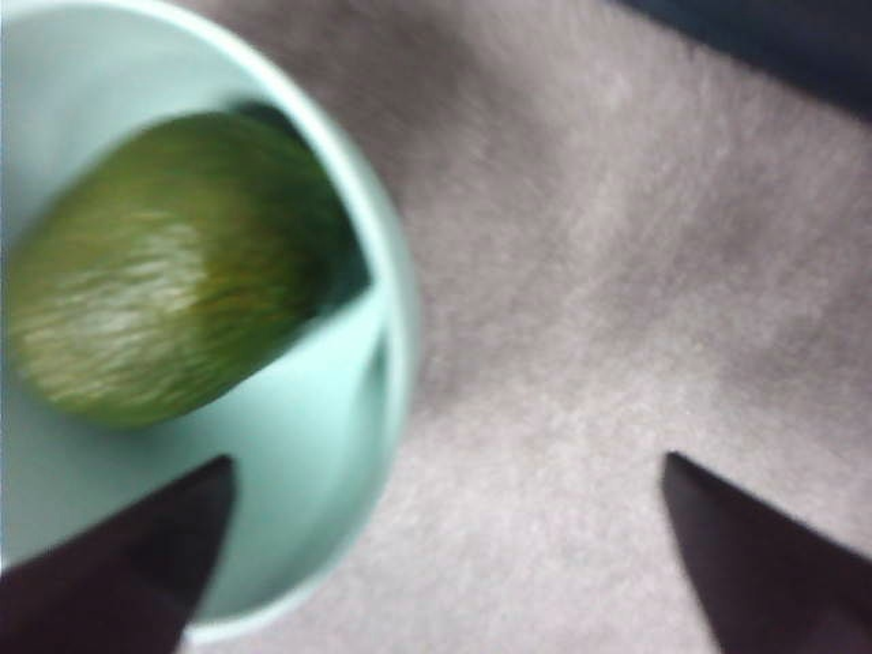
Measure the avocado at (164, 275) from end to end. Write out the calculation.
Physical size ≈ 7.3 cm
Edge pixels: (24, 381), (316, 162)
Apparent size = √((316 − 24)² + (381 − 162)²) = 365 px
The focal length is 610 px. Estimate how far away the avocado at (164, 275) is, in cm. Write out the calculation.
Distance = focal length × physical size / apparent size = 610 × 7.3 / 365 = 12.2 cm
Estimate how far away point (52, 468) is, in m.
0.141
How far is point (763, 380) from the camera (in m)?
0.138
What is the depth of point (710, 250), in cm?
13.5
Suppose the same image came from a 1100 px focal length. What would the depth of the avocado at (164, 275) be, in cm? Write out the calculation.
Distance = focal length × physical size / apparent size = 1100 × 7.3 / 365 = 22.0 cm
